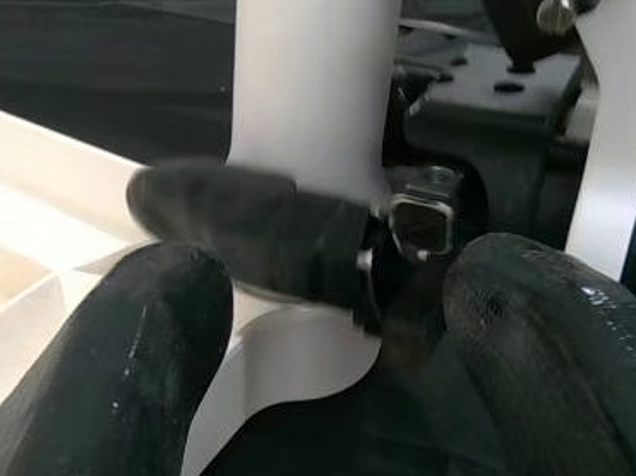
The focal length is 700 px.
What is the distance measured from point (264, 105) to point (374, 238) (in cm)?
4.0

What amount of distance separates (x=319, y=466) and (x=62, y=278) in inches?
3.41

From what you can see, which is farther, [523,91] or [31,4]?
[31,4]

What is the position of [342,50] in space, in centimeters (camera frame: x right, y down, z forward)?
(0.5, -3.8, 14.1)

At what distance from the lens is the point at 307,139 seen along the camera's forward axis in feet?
0.483

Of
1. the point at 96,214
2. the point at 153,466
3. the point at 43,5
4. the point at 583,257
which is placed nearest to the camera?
the point at 153,466

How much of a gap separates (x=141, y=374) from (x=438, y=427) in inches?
6.01

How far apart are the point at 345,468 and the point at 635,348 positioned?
0.141 m

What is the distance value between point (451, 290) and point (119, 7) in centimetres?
41.7

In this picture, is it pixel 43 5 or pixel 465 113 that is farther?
pixel 43 5

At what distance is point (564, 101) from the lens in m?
0.126

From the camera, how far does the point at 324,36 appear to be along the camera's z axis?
0.139m

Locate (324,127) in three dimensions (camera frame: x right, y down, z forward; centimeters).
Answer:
(0.1, -2.3, 14.6)

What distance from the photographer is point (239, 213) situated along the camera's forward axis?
0.140 meters

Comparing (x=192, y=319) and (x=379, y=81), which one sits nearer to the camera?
(x=192, y=319)

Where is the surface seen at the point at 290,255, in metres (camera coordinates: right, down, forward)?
(-0.005, 0.003, 0.133)

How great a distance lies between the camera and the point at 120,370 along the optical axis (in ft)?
0.211

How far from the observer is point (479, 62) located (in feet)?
0.460

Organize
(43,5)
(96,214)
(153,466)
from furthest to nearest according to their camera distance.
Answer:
1. (43,5)
2. (96,214)
3. (153,466)

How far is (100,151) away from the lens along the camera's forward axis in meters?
0.191

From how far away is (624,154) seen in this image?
11.0cm

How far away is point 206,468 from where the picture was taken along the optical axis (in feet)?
0.613

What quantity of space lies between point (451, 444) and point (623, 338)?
14.1 centimetres
